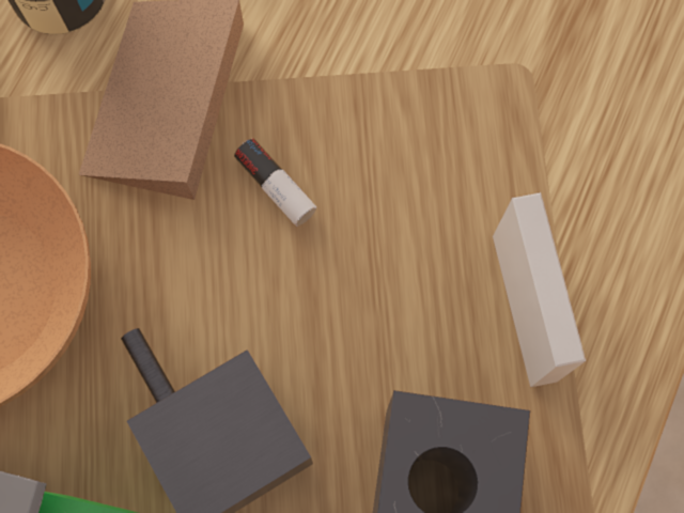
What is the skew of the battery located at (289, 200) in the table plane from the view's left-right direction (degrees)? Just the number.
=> 49
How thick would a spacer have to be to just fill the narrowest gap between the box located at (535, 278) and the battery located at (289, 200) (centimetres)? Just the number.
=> 9.1
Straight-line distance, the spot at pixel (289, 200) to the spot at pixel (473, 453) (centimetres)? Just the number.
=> 16.4
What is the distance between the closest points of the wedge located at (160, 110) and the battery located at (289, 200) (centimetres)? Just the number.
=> 1.5
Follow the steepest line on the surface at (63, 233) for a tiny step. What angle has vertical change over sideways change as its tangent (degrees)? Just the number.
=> 46
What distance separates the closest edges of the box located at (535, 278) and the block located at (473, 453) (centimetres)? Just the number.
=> 2.4
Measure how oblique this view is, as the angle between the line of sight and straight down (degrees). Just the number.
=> 16
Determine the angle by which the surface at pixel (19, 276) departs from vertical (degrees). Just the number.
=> 90
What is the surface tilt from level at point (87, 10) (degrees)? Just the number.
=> 90
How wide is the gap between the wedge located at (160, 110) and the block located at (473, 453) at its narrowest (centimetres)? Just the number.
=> 14.7
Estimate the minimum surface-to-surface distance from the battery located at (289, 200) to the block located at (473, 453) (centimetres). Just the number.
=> 10.4
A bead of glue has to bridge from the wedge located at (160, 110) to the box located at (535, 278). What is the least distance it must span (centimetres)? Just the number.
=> 15.5
